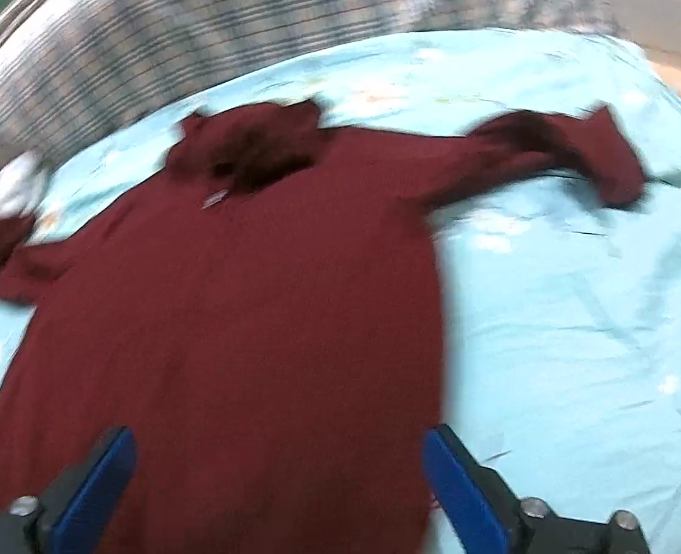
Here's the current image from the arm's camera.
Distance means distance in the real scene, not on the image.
**How far is pixel x=252, y=8 to pixel x=546, y=468?**
66.2 centimetres.

**From the camera, how far is pixel x=506, y=413?**
20.8 centimetres.

**Which lies at a shorter distance from the camera: pixel x=546, y=468 or pixel x=213, y=35?**
Pixel x=546, y=468.

**How far does the camera sit from pixel x=252, y=8?**
47.3 centimetres.

**Not the pixel distance, the real one: how far is pixel x=506, y=413 from pixel x=165, y=21?**
66.4 centimetres.

